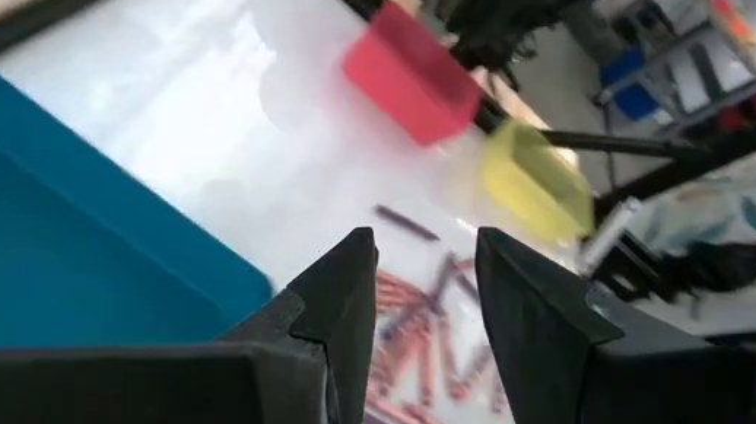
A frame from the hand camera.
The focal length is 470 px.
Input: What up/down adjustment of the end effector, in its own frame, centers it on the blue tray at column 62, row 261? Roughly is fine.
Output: 12 cm down
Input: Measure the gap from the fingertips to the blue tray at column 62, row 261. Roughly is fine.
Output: roughly 33 cm
